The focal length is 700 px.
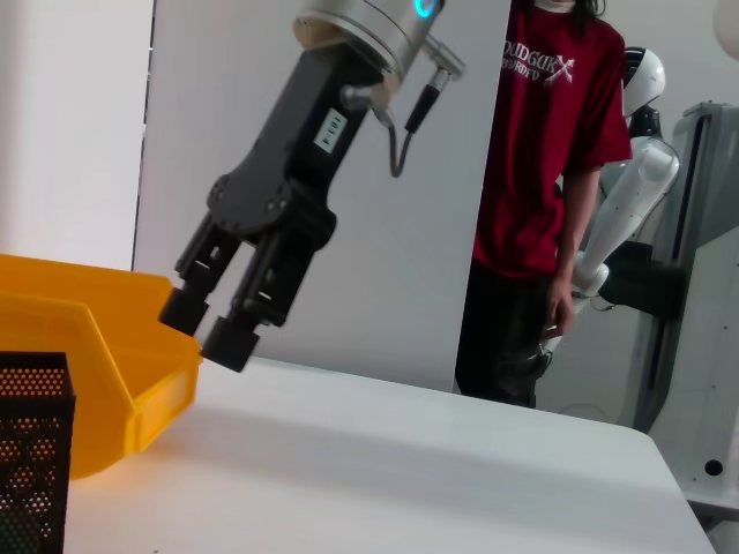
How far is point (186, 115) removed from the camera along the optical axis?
804 mm

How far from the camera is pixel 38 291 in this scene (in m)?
0.54

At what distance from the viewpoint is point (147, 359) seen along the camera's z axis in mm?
538

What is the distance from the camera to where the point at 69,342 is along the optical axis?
0.41 m

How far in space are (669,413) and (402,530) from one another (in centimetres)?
159.8

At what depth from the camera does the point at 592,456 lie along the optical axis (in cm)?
62.1

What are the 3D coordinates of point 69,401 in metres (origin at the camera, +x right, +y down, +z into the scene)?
(-0.120, 0.050, 0.292)

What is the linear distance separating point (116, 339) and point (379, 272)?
331 millimetres

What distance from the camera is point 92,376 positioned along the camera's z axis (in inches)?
16.31

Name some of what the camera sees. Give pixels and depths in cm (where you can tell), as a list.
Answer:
- red shirt (543, 150)
- white table (382, 462): 54.2 cm

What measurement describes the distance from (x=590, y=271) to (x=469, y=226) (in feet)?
3.60

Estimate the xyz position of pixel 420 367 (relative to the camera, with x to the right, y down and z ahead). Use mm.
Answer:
(67, 100, 801)

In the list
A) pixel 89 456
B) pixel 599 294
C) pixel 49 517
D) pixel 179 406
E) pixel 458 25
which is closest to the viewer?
pixel 49 517

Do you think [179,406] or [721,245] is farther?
[721,245]

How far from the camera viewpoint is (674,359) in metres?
1.83

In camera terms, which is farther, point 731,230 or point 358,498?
point 731,230

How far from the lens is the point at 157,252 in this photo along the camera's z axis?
0.83 m

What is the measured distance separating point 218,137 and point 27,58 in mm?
230
